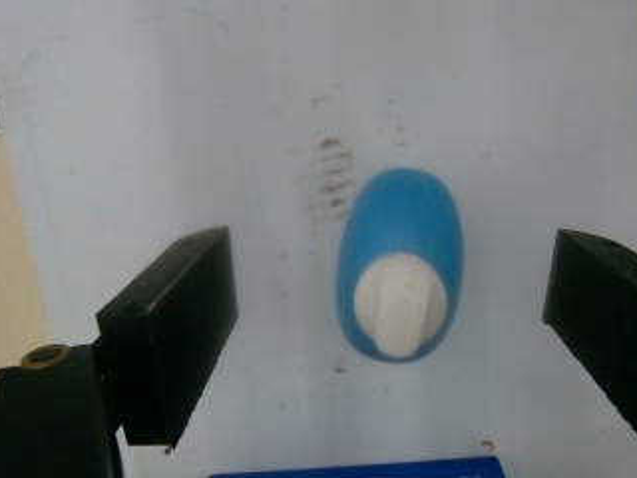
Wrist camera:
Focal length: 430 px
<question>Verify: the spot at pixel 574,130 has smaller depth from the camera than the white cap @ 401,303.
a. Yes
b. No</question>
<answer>b</answer>
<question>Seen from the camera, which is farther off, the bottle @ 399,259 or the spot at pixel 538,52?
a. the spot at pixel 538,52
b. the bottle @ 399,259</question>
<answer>a</answer>
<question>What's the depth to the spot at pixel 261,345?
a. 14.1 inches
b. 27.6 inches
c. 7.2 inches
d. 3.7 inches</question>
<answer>a</answer>
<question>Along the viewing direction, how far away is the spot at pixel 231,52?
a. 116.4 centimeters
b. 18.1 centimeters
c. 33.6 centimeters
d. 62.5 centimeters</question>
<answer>c</answer>
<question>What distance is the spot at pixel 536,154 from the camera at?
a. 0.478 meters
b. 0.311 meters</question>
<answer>b</answer>
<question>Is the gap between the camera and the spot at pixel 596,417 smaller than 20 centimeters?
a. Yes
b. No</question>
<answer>b</answer>
